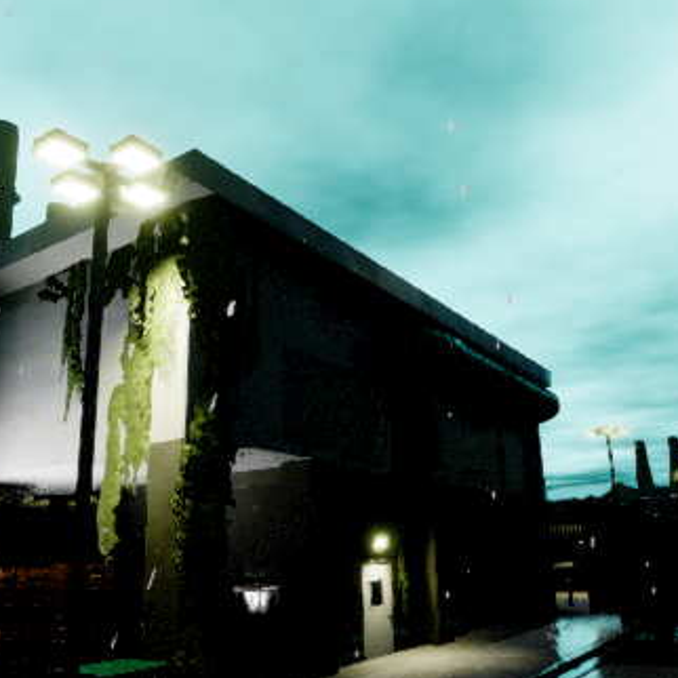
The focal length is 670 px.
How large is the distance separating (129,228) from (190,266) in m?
2.53

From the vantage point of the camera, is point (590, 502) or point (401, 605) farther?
point (590, 502)

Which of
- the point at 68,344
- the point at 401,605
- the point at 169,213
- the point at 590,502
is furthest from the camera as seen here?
the point at 590,502

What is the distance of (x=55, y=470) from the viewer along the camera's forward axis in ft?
54.7

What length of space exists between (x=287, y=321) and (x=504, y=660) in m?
10.0

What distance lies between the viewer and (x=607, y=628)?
21.3 metres

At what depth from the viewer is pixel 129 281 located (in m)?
15.7

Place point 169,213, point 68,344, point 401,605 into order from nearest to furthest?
point 169,213, point 68,344, point 401,605

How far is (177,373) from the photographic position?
13384 mm

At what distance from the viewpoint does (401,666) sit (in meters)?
15.8

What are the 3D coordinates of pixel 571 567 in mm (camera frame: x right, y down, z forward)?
(14888, 14701, 41402)

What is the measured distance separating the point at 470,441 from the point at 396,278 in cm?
831

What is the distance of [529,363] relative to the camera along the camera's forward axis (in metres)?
28.6

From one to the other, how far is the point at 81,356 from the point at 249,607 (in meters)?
7.37

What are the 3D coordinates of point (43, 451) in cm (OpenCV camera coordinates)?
(-705, 276, 1631)

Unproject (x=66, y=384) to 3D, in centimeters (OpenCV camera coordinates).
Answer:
(-648, 115, 1638)

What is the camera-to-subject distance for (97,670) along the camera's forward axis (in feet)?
35.8

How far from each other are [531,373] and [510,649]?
13468mm

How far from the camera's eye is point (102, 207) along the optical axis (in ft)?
41.8

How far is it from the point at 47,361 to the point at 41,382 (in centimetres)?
54

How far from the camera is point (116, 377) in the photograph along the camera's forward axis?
50.2 ft
